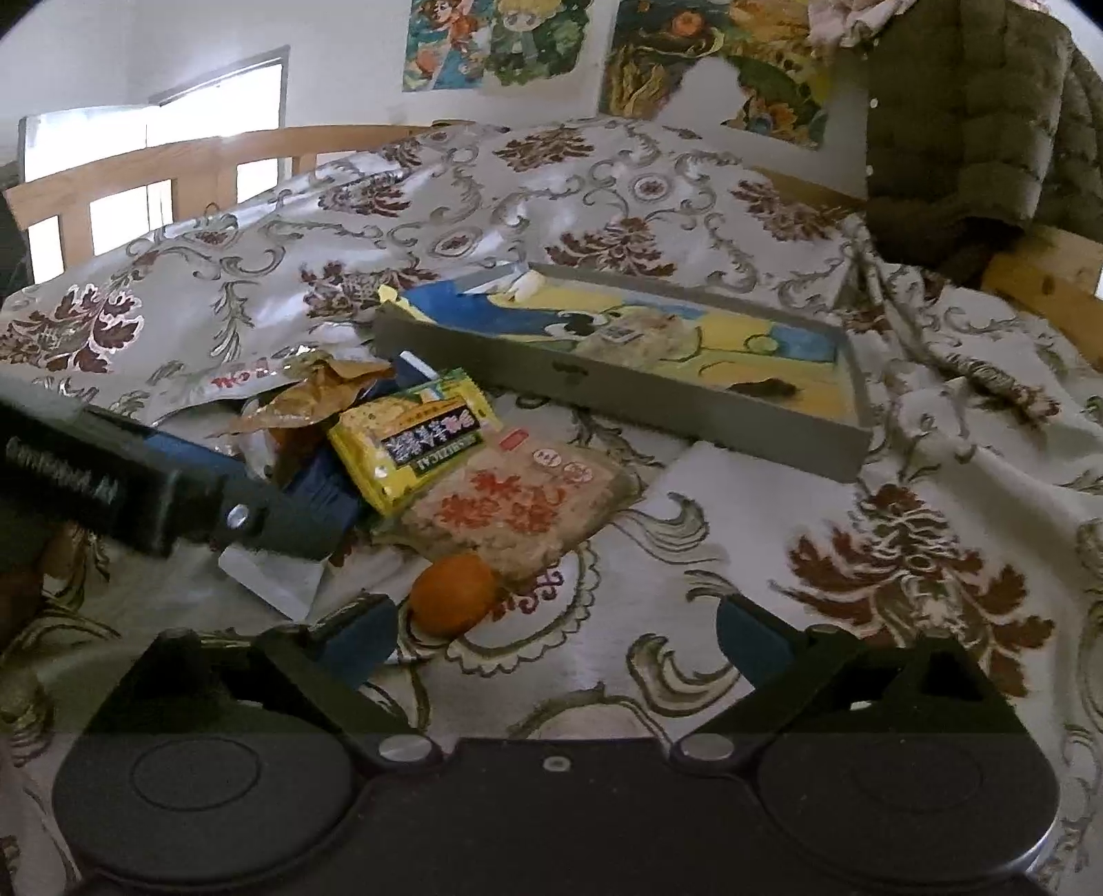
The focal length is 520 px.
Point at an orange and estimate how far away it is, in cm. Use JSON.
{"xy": [456, 593], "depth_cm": 18.7}
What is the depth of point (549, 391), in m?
0.324
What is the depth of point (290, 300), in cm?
38.7
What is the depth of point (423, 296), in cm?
40.7
